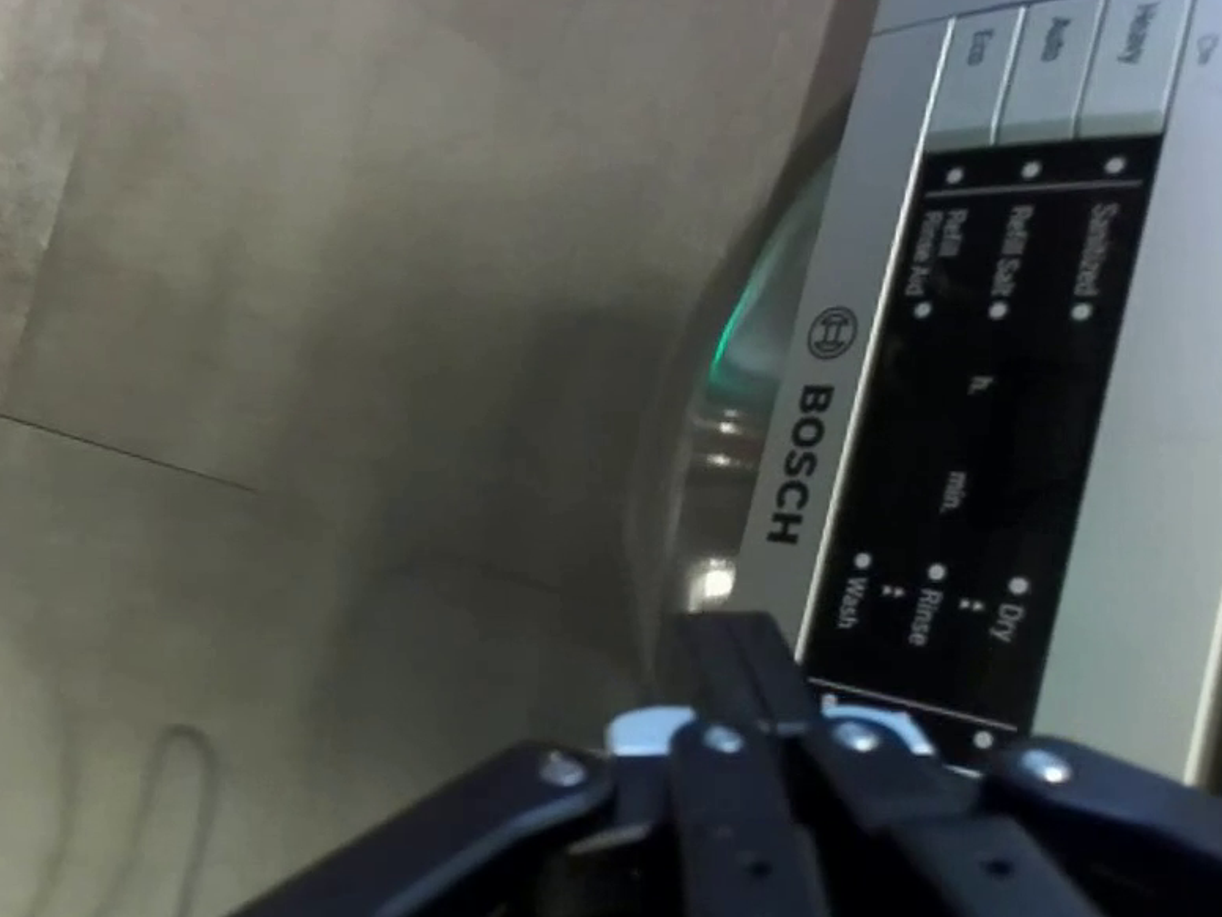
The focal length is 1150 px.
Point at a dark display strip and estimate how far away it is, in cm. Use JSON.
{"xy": [999, 323], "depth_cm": 23.1}
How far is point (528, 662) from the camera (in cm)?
32.7
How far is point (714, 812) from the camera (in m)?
0.11
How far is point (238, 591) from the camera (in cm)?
46.6
